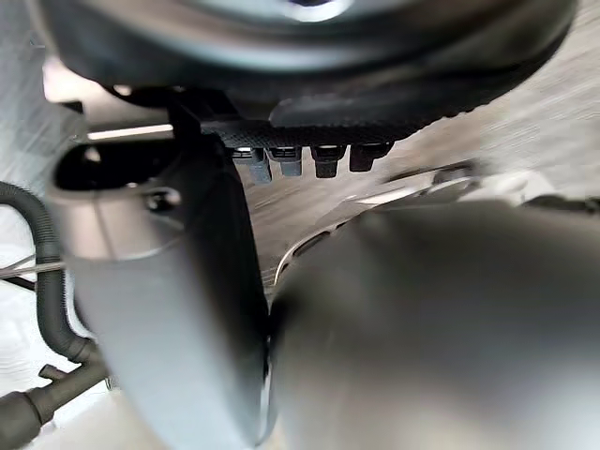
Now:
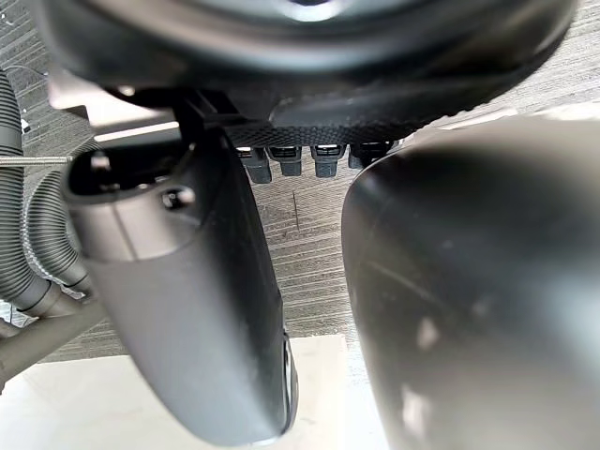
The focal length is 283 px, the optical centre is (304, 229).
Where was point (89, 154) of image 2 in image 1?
on the gripper
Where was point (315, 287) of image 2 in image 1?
hidden
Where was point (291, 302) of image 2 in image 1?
hidden
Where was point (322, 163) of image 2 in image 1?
on the gripper
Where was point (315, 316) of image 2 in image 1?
hidden
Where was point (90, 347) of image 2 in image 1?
hidden
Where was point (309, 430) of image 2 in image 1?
out of view
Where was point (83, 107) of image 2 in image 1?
on the gripper
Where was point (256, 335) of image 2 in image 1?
on the gripper
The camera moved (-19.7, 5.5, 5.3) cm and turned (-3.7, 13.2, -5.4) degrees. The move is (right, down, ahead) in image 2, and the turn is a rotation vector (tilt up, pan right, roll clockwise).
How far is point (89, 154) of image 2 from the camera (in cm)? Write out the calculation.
In image 1: it moves with the camera, so can't triangulate
Depth ≈ 5.0 cm
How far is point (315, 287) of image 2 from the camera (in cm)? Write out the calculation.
In image 1: hidden, so can't triangulate
Depth ≈ 69.8 cm
